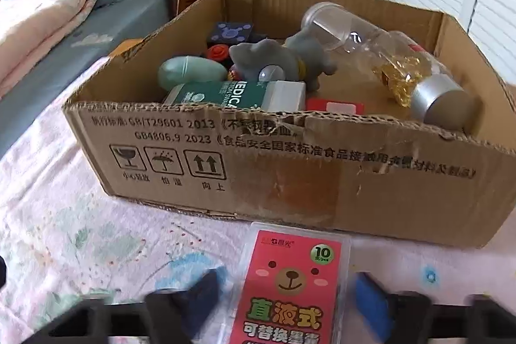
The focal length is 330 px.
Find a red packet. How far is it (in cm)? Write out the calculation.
Position in the image: (284, 319)
Endpoints: (241, 294), (334, 307)
Size in pixels = √((334 - 241)² + (307 - 294)²) = 94 px
Real size ≈ 4.7 cm
Depth = focal length × real size / size in pixels = 330 × 4.7 / 94 = 16.5 cm
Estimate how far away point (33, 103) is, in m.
0.46
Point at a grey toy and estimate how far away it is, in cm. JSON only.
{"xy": [301, 58], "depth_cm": 21.1}
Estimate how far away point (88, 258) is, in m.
0.17
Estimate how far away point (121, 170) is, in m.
0.17
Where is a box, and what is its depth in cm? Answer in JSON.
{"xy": [381, 175], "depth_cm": 14.3}
